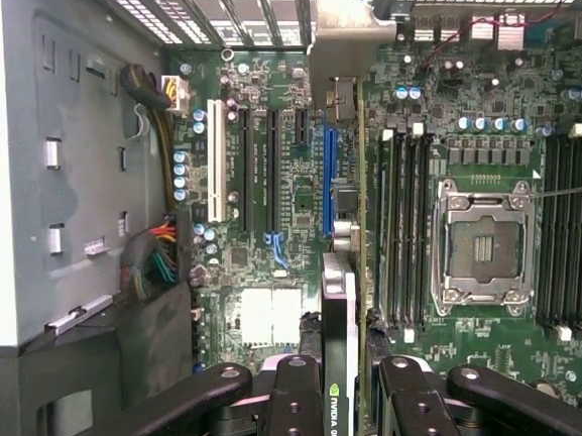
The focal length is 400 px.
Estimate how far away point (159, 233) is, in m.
0.257
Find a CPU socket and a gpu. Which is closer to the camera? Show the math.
CPU socket: pixel (482, 245), depth ≈ 29.5 cm
Gpu: pixel (339, 407), depth ≈ 13.2 cm
Comparison: 13.2 < 29.5
Closer to the camera: gpu
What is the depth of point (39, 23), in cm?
16.5
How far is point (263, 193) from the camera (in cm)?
29.4
